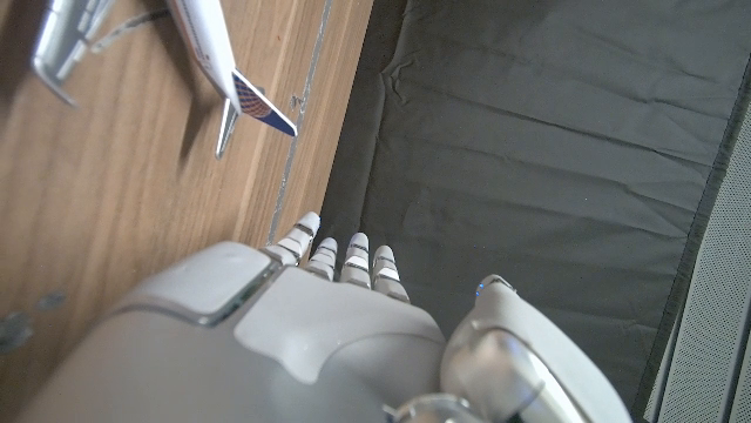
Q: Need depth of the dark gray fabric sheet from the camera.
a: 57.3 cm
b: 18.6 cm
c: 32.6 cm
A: a
